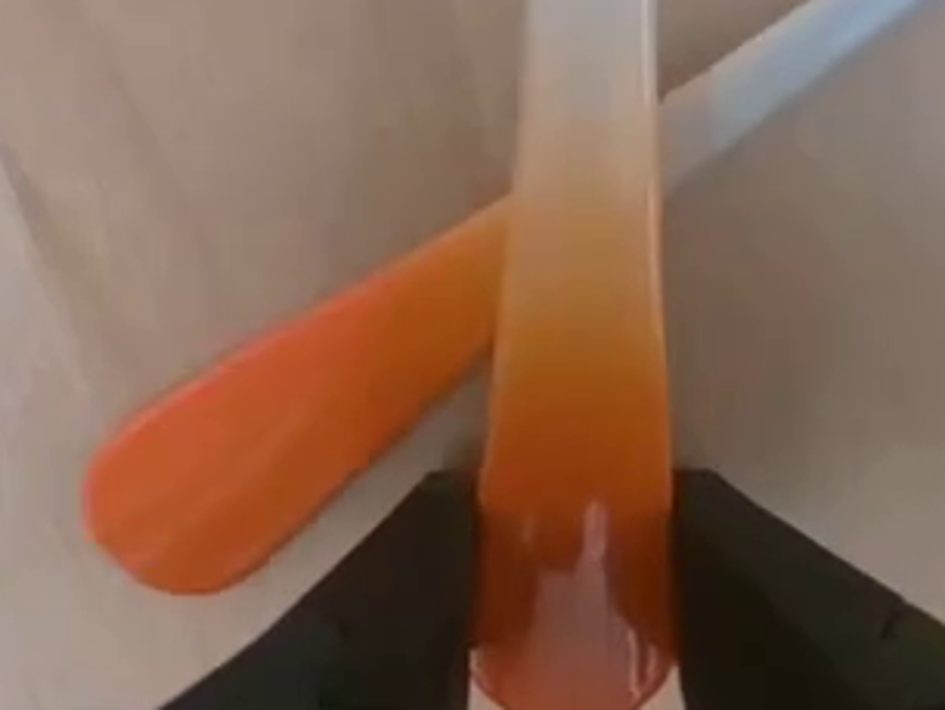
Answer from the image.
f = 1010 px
> Grasp planning: width of the orange utensil handle at (215, 472)?
0.016m
> Tell me how long the orange utensil handle at (215, 472) is, end to end.
0.051m
> How far back from the lens is the orange utensil handle at (215, 472)?
0.103m
